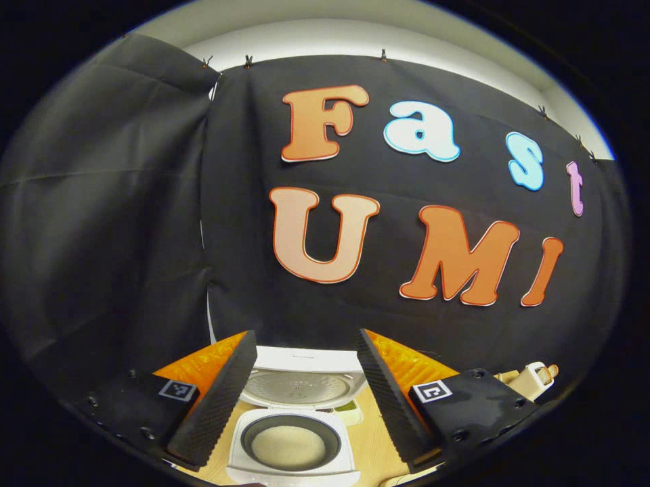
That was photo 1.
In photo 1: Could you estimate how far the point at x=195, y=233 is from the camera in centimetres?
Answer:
Around 67.8 cm
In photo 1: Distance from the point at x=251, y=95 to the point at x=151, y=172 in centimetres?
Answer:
Around 48.2 cm
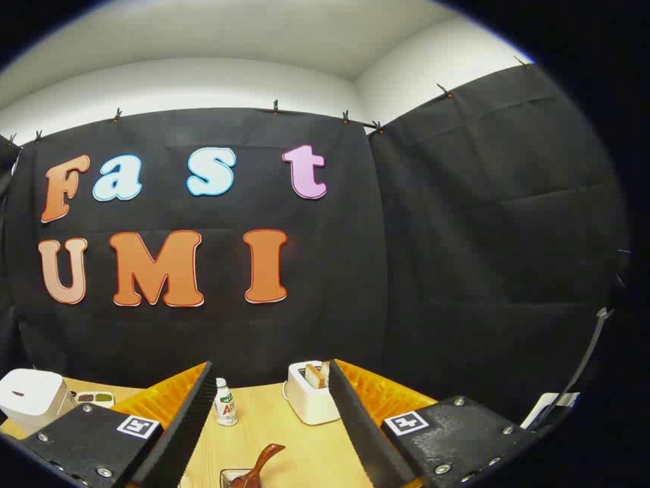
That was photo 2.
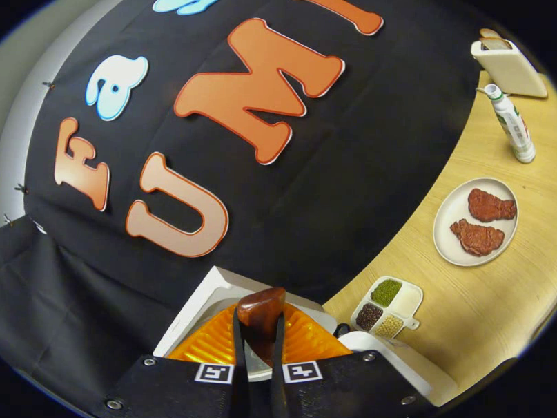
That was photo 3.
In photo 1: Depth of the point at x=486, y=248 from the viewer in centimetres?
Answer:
Around 51.5 cm
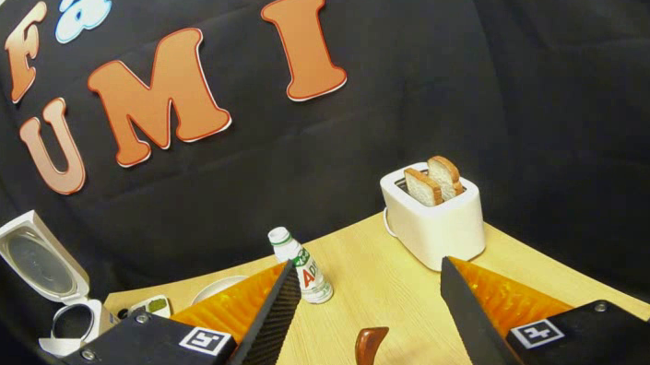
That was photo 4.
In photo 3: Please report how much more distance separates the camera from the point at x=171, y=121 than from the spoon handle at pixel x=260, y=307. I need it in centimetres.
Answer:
Around 34.6 cm
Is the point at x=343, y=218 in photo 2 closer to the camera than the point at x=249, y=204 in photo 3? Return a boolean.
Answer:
False
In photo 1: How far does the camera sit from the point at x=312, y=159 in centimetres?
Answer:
Around 59.4 cm
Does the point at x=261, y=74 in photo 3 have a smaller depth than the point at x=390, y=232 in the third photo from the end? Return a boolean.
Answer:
True
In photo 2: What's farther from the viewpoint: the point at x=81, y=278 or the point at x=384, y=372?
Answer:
The point at x=384, y=372
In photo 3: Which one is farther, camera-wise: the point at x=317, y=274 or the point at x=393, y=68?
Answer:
The point at x=317, y=274
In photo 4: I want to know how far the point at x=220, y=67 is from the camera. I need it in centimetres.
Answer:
Around 62.7 cm
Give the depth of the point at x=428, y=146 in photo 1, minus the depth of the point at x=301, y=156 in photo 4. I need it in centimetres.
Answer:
-23.8 cm
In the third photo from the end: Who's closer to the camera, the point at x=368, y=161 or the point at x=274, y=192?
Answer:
The point at x=274, y=192
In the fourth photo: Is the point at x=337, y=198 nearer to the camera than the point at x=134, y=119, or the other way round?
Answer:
The point at x=134, y=119
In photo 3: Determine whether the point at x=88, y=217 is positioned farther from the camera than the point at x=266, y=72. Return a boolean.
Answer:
True
